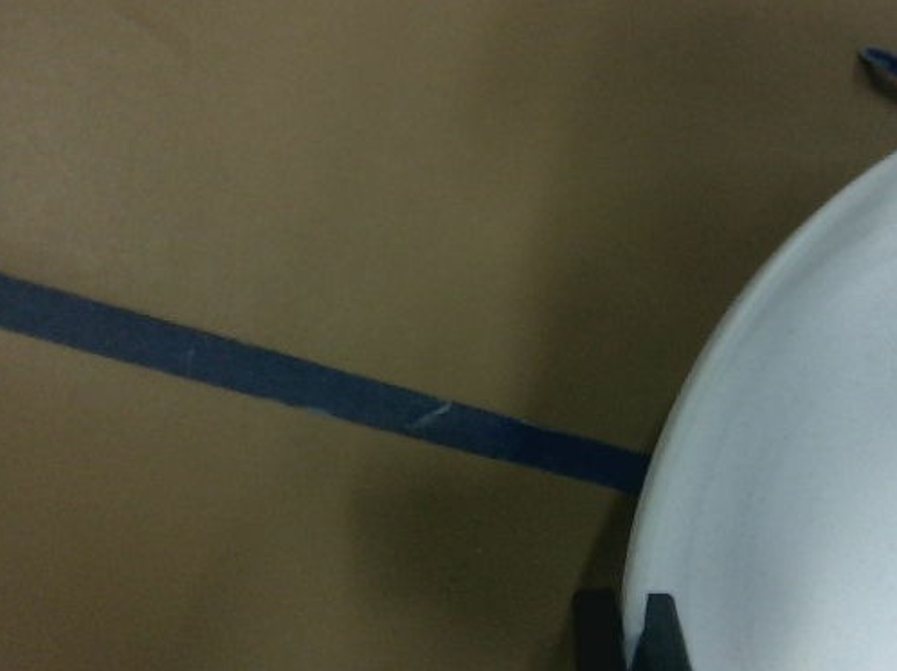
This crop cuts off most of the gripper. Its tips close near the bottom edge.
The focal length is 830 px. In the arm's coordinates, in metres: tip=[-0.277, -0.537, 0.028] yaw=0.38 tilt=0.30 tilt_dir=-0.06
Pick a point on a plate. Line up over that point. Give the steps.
Plate: at (883, 513)
Where the gripper would land: (571, 561)
Offset right in the image: about 0.079 m
Offset up in the image: about 0.005 m
Image right, in the arm's axes = (cos(yaw), sin(yaw)) = (cos(0.38), sin(0.38)) = (0.929, 0.371)
Image up, in the arm's axes = (-sin(yaw), cos(yaw)) = (-0.371, 0.929)
Move = offset right * image right + offset up * image up = 0.079 * (0.929, 0.371) + 0.005 * (-0.371, 0.929) = (0.072, 0.034) m
Goal = tip + move = (-0.277, -0.537) + (0.072, 0.034) = (-0.205, -0.503) m
Length of the move = sqrt(0.072^2 + 0.034^2) = 0.080 m
Lined up before the move (within 0.02 m)? 0.080 >= 0.02, so no
